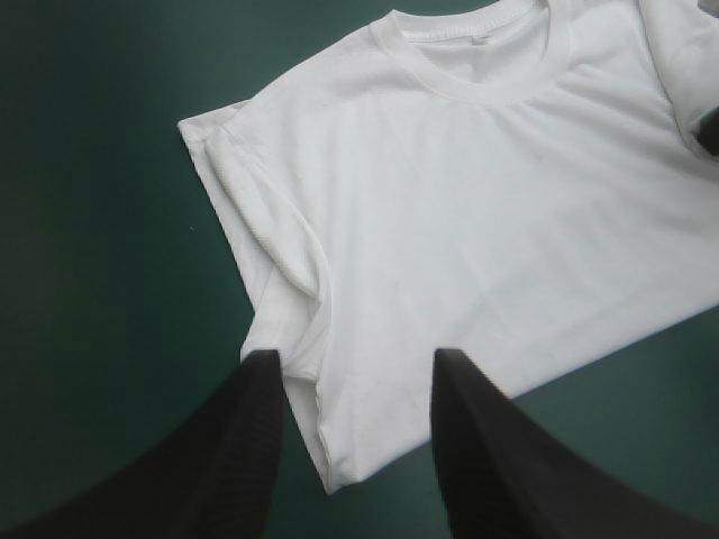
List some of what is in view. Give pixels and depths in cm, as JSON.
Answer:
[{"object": "T-shirt", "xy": [472, 203], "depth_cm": 45.8}]

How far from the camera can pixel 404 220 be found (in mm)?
451

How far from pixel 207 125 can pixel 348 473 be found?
11.99 inches

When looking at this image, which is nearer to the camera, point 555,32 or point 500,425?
point 500,425

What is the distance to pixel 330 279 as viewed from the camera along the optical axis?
42.9 cm

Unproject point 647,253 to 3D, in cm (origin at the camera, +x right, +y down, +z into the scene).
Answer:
(23.3, 0.9, 44.6)

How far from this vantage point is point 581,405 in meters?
0.401

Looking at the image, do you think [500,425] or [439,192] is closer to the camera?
[500,425]

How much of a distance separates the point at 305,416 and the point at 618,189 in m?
0.313

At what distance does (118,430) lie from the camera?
0.391 metres

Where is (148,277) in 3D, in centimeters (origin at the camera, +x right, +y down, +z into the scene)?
(-15.9, 2.8, 43.2)

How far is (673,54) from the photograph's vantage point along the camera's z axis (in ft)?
1.697

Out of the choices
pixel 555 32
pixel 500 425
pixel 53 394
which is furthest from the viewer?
pixel 555 32

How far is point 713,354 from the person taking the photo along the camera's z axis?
41.7cm

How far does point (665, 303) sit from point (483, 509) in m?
0.413

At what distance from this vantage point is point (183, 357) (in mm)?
410

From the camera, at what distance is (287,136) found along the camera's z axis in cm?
48.0

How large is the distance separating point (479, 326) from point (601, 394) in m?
0.097
